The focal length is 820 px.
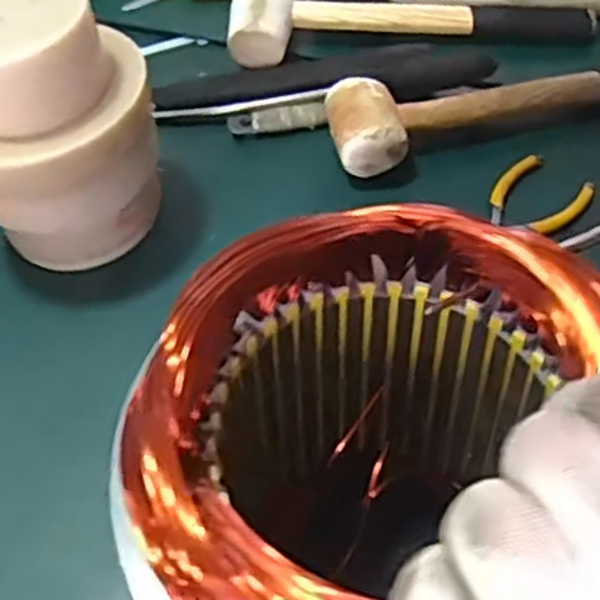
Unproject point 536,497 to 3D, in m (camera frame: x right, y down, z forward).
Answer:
(0.049, 0.039, 0.173)

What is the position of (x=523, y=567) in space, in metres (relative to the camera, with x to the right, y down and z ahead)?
(0.044, 0.050, 0.166)

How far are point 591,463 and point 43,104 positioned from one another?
1.013ft

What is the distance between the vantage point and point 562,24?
1.859 ft

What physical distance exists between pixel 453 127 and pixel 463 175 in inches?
1.24

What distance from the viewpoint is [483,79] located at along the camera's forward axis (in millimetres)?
537

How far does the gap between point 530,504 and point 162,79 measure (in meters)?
0.473

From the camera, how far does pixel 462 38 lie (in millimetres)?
568

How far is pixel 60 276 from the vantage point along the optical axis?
0.484m

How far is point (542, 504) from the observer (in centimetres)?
17.2

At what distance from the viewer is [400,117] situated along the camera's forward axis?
491 millimetres

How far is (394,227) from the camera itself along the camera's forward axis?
256mm

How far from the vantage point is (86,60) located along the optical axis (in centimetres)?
38.8

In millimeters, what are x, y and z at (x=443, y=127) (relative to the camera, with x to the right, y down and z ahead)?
(91, -110, 503)

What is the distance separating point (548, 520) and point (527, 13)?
48.6 centimetres

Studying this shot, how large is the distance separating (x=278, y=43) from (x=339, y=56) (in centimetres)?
4.6

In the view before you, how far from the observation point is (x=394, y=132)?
0.480 m
